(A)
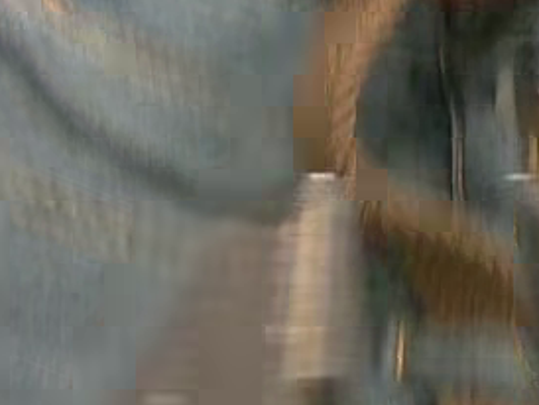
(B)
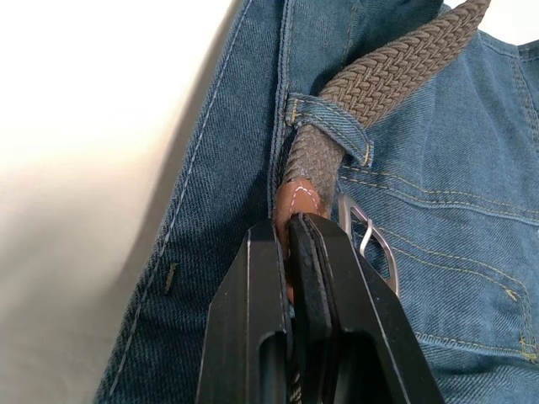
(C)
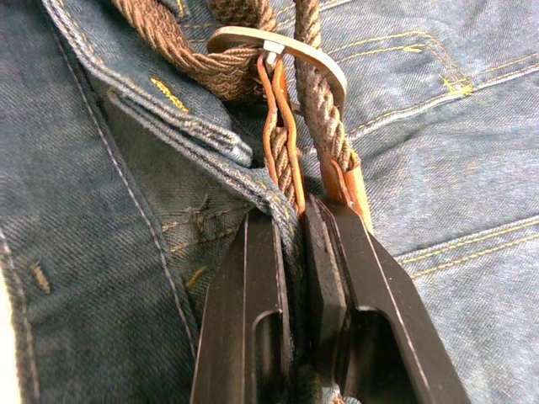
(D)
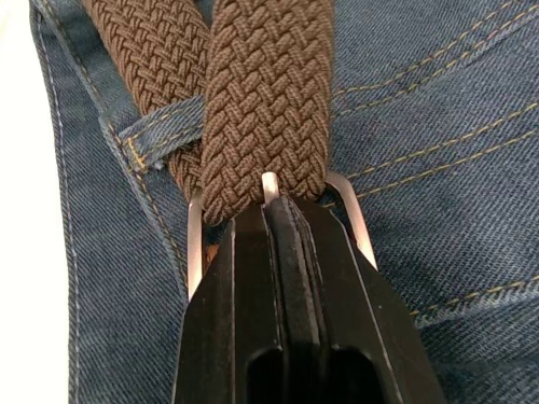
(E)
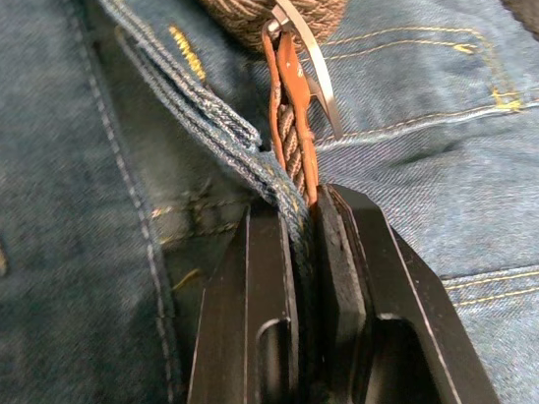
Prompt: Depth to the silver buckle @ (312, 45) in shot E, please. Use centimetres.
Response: 9.7 cm

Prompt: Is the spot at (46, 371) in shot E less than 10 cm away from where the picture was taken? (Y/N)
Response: Y

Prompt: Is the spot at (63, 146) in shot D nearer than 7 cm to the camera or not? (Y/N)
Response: N

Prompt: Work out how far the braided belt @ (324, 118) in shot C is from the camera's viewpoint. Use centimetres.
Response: 8.9 cm

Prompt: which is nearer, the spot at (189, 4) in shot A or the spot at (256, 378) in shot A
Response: The spot at (256, 378) in shot A

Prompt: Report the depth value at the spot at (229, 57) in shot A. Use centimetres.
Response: 19.6 cm

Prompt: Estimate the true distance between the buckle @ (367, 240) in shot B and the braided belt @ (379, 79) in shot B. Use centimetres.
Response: 6.3 cm

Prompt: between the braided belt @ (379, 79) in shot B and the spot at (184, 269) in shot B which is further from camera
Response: The braided belt @ (379, 79) in shot B

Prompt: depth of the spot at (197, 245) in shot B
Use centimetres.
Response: 10.0 cm

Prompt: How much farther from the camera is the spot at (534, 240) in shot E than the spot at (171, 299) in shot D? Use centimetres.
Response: 3.4 cm

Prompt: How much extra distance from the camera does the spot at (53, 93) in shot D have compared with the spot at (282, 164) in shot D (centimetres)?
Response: 5.4 cm

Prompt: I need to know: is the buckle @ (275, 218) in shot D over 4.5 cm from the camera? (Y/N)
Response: Y

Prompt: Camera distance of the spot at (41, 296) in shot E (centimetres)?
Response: 8.6 cm

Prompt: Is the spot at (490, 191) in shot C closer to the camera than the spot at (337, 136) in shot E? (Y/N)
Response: N

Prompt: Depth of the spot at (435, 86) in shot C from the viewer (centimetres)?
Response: 15.2 cm

